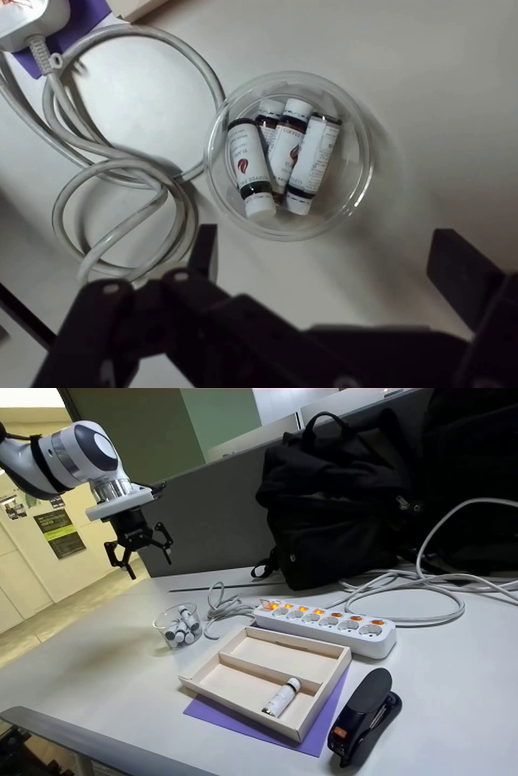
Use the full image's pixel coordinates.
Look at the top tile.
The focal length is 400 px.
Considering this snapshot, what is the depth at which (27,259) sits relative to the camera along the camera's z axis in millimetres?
364

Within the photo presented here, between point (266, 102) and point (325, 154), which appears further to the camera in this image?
point (266, 102)

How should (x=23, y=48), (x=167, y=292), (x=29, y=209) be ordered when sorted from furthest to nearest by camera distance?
(x=29, y=209), (x=23, y=48), (x=167, y=292)

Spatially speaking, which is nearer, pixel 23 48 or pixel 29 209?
pixel 23 48

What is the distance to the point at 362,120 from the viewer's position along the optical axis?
1.118 feet

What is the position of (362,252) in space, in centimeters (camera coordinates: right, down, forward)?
(9.5, 5.4, 36.4)

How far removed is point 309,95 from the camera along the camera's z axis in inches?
13.27

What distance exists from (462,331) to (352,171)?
0.189 metres

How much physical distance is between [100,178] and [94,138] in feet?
0.117

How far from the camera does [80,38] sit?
1.062ft

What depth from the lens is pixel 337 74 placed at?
1.098ft

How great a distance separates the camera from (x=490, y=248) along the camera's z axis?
0.363 metres

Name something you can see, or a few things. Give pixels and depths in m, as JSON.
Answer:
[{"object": "plastic container", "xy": [347, 172], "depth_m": 0.348}]

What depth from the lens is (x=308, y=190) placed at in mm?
304

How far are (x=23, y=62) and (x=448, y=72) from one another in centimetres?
35.7

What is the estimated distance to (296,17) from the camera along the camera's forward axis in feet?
1.071

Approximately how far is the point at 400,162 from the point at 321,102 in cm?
8.7

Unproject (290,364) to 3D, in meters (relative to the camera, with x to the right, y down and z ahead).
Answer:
(0.006, 0.032, 0.074)
